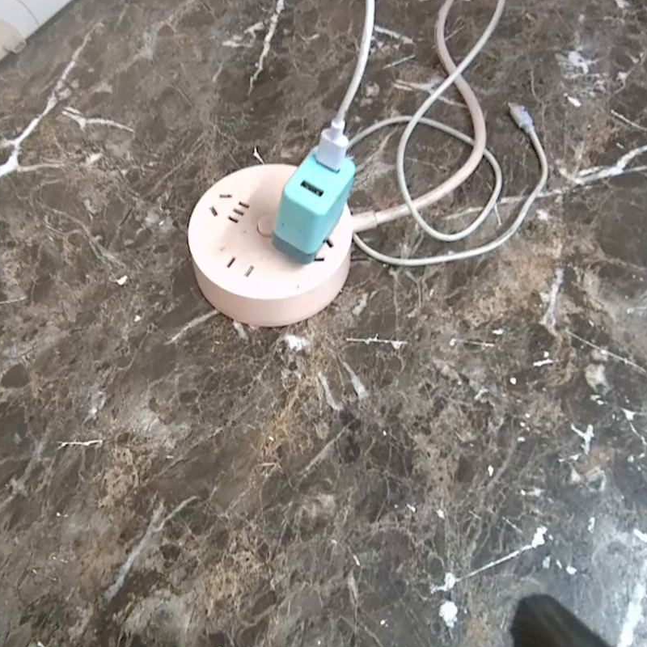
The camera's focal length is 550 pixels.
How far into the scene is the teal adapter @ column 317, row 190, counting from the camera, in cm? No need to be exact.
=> 28
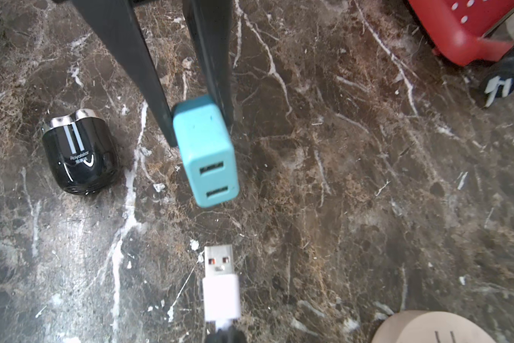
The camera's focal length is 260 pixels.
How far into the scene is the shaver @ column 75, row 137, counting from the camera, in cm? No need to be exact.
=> 22
